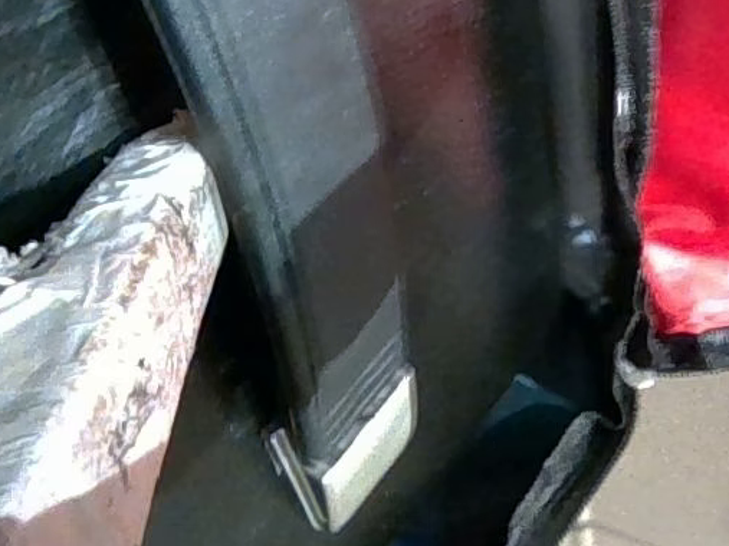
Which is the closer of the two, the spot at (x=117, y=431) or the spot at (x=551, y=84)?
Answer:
The spot at (x=117, y=431).
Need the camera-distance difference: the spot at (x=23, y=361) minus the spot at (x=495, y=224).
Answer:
-11.5 cm.
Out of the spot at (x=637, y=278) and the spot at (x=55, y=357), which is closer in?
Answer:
The spot at (x=55, y=357).
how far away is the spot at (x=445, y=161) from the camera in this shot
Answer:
17.3 cm.
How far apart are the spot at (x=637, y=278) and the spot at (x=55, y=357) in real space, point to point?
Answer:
20.5 cm.
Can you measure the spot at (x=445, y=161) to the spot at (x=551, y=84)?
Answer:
3.9 cm.
